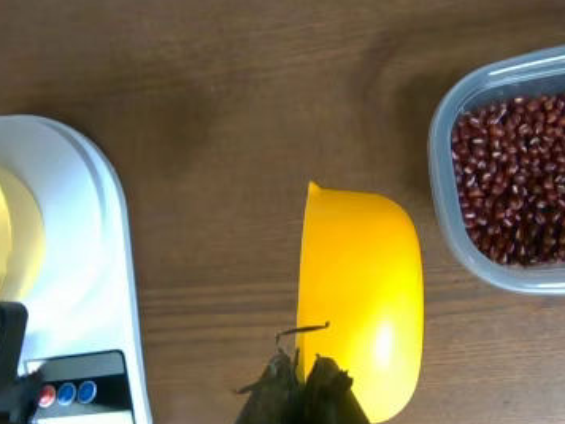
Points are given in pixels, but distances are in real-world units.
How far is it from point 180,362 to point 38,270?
0.346 feet

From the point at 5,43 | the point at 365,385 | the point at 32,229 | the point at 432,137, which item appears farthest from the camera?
the point at 5,43

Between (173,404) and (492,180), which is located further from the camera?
(173,404)

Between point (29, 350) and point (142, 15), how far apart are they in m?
0.242

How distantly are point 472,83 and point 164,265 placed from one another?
0.740 ft

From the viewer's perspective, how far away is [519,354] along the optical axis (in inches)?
12.12

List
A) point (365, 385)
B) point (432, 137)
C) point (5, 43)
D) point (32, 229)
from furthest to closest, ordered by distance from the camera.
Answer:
point (5, 43) → point (32, 229) → point (432, 137) → point (365, 385)

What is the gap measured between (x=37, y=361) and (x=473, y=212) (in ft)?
0.931

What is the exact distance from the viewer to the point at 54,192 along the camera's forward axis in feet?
1.071

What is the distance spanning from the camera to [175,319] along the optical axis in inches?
13.72

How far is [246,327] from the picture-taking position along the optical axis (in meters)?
0.340

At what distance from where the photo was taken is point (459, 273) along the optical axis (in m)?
0.318

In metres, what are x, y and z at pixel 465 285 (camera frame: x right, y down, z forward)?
(0.114, 0.045, 0.317)

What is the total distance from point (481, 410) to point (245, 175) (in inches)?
8.23

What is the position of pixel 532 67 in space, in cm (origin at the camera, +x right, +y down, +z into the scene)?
(12.6, -7.3, 25.1)

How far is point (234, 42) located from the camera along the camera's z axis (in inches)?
14.17

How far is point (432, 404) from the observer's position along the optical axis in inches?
12.40

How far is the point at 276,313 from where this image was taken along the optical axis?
0.337 metres

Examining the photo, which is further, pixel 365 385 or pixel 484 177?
pixel 484 177

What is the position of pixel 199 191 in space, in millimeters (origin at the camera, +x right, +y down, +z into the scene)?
(-56, -14, 354)

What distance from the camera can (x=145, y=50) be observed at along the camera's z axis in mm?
371

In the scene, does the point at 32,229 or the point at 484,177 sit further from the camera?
the point at 32,229

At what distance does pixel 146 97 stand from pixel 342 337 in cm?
29.8
